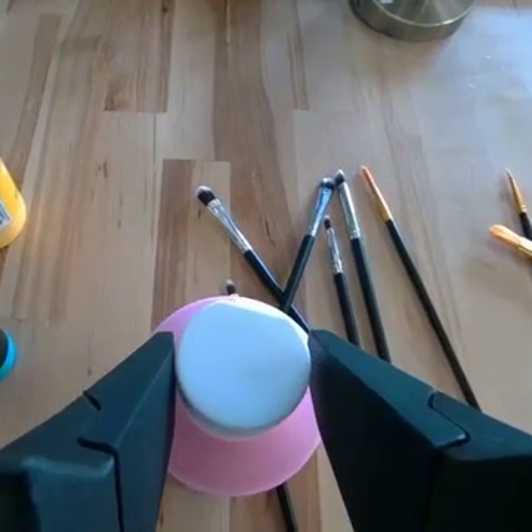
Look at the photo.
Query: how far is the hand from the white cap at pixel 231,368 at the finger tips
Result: 1.7 centimeters.
